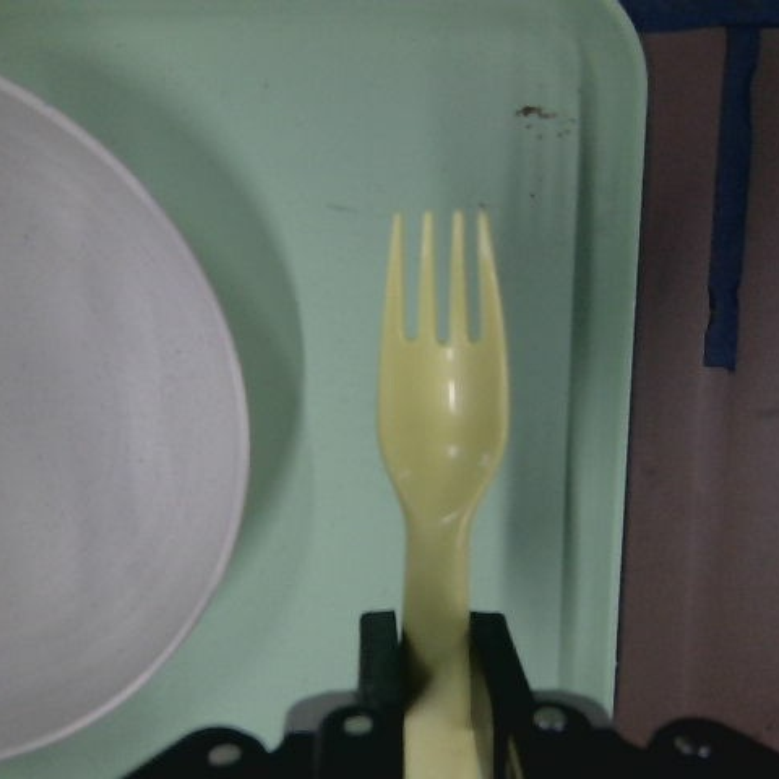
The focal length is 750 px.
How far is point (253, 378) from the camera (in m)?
0.225
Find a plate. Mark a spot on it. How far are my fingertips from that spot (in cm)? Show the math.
Where the fingertips would meet: pixel (432, 663), depth ≈ 16.0 cm
Plate: pixel (57, 356), depth ≈ 21.7 cm
Forward = object depth − fingertip depth = 21.7 − 16.0 = 5.7 cm
Right of the fingertips ≈ -10.4 cm
Down from the fingertips ≈ -6.8 cm
Total distance = √(forward² + right² + down²) = √(5.7² + (-10.4)² + (-6.8)²) = 13.7 cm
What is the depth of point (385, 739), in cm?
11.0
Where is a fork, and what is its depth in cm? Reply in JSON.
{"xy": [443, 398], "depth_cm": 15.4}
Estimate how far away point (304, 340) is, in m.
0.224
